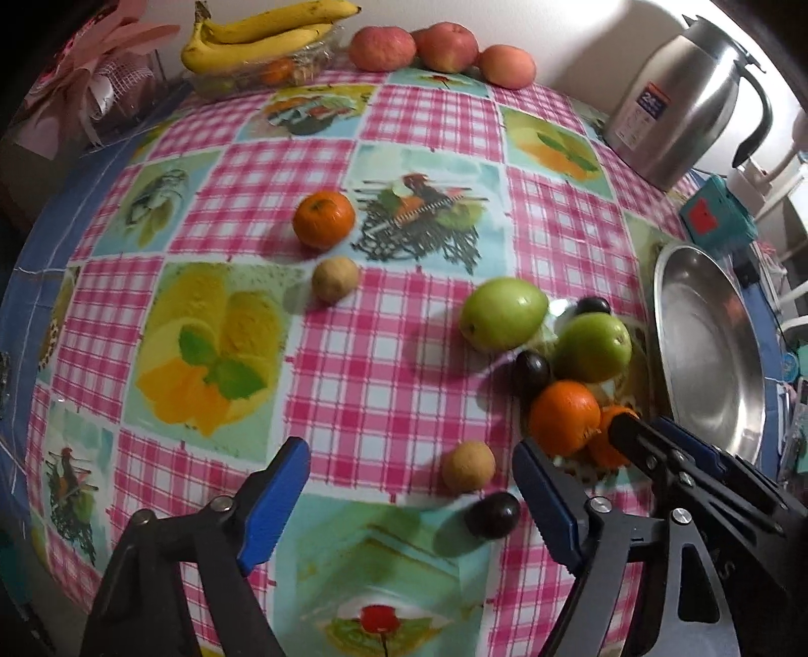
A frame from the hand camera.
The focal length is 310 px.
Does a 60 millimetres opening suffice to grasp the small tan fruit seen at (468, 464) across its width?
Yes
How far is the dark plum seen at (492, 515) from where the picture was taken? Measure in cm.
It's 12.7 centimetres away.
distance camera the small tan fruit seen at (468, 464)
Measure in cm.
Maybe 13.2 centimetres.
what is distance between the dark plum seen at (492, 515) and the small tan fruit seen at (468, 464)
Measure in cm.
Around 2.8 centimetres.
